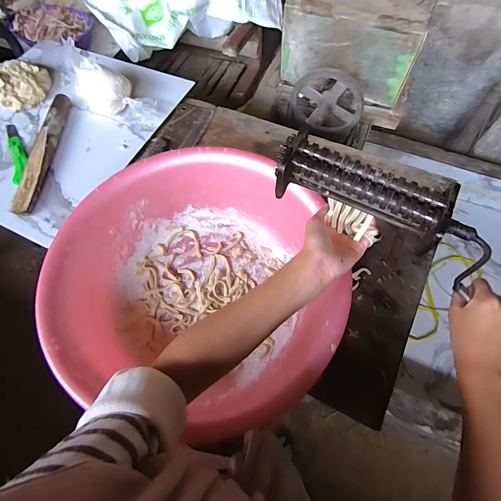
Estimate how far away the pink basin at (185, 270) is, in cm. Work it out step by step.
Edge pixels: (34, 298), (352, 298)
Physical span: about 48.0 cm
Span in the image = 352 - 34 = 318 px
Focal length: about 330 px
Depth = focal length * physical span / span in the image = 330 * 48.0 / 318 = 49.8 cm
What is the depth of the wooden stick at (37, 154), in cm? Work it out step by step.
Edge pixels: (63, 94), (19, 215)
Physical span: about 26.6 cm
Span in the image = sqrt((63 - 19)^2 + (215 - 94)^2) = 129 px
Depth = focal length * physical span / span in the image = 330 * 26.6 / 129 = 68.0 cm
